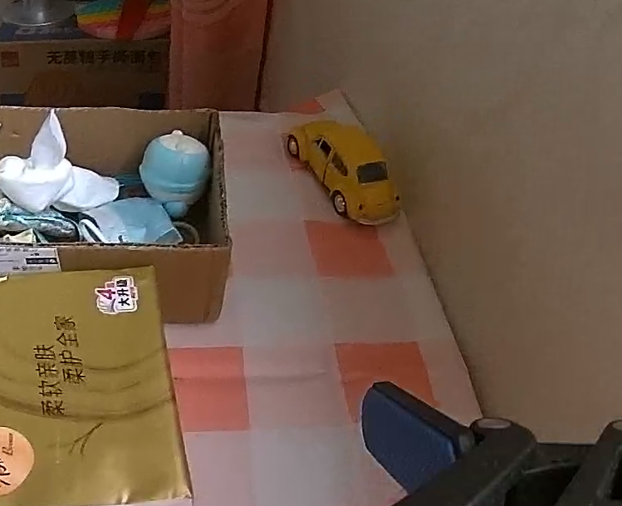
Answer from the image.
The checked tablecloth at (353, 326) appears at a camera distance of 38.5 centimeters.
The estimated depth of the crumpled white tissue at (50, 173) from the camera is 32.7 centimeters.
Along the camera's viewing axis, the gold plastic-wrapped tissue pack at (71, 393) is 24.5 centimeters out.
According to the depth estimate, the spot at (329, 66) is 65.3 centimeters from the camera.
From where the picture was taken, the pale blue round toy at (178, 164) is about 38.1 centimeters away.
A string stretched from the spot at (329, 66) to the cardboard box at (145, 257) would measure 41.3 centimeters.
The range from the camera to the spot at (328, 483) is 30.4 centimeters.
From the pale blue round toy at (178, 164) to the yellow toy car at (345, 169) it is 12.9 centimeters.
